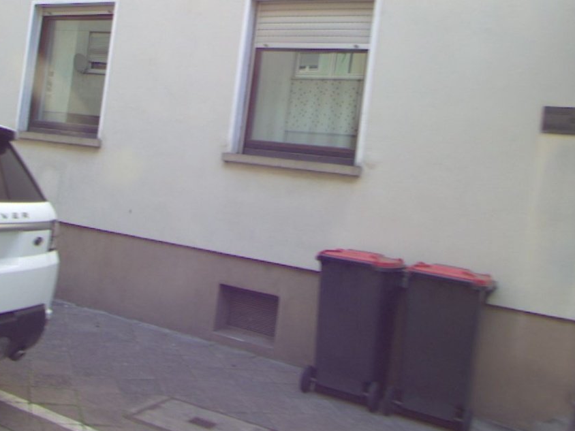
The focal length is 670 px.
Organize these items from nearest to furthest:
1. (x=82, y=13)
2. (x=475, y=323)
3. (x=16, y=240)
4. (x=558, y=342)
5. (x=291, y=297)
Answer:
(x=16, y=240), (x=475, y=323), (x=558, y=342), (x=291, y=297), (x=82, y=13)

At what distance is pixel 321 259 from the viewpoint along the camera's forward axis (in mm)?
5807

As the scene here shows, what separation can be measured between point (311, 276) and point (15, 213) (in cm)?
292

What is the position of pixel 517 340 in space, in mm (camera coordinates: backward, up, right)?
(-5222, -868, 1644)

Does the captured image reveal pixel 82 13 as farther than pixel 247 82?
Yes

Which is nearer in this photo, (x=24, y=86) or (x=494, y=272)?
(x=494, y=272)

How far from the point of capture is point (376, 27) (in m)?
5.67

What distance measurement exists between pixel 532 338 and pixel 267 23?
3368 mm

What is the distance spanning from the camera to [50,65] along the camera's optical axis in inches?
303

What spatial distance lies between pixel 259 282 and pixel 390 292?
1.38 m

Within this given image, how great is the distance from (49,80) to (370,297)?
4.91 m

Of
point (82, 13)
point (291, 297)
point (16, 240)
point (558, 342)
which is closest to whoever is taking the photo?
point (16, 240)

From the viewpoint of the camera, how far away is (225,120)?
622 cm

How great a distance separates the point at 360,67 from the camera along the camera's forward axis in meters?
6.32

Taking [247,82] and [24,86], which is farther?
[24,86]

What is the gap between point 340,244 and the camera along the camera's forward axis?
18.9 feet

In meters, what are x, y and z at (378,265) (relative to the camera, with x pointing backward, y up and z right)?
(-4.91, -0.34, 0.62)

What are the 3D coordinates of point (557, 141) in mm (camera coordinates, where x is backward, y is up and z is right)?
(-5156, 527, 1930)

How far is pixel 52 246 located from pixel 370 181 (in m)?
2.81

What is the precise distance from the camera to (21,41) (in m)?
7.35

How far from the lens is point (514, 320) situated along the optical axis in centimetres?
521

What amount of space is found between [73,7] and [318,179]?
342cm

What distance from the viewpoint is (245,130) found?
20.7 ft
